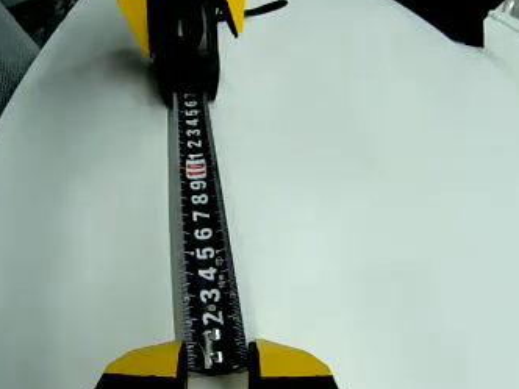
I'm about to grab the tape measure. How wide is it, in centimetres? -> 2.5 centimetres
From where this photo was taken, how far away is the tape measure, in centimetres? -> 11.8 centimetres
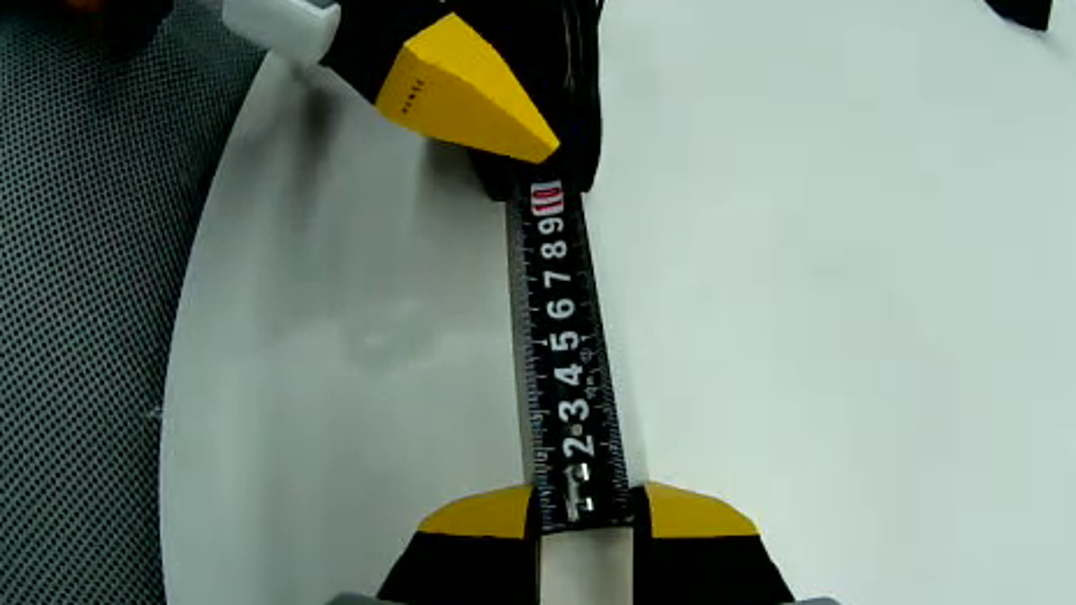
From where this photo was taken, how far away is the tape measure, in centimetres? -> 10.9 centimetres
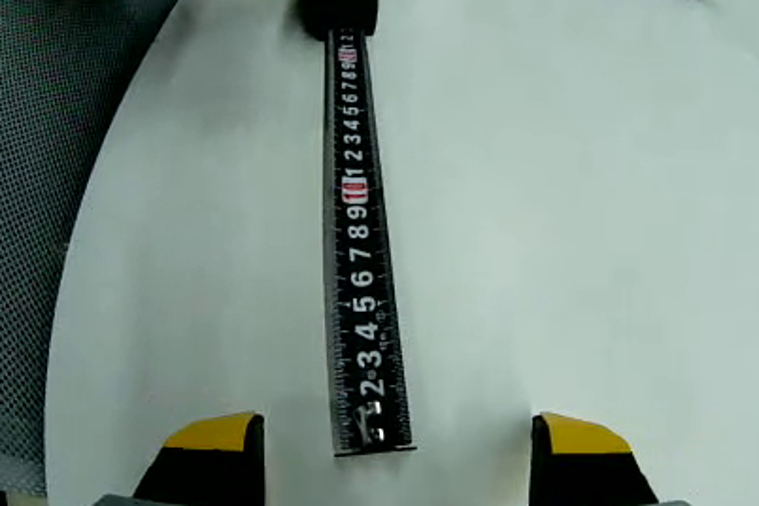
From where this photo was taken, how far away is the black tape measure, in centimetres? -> 11.8 centimetres
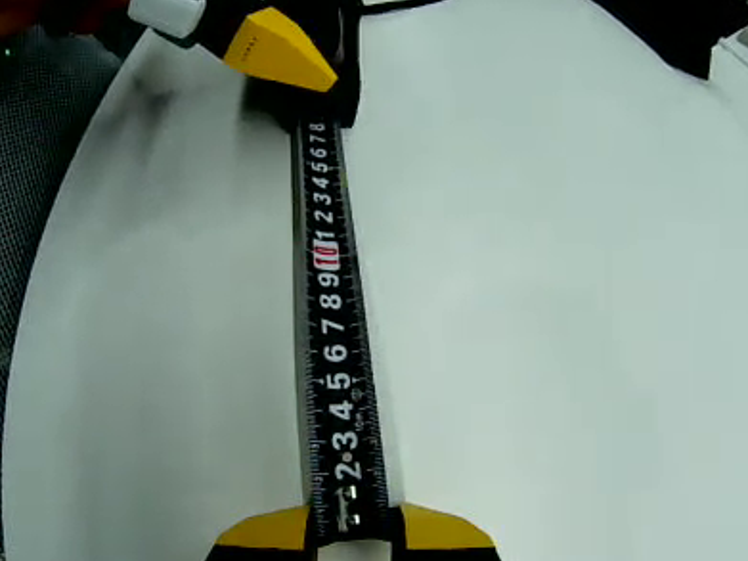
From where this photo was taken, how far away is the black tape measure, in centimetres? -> 10.5 centimetres
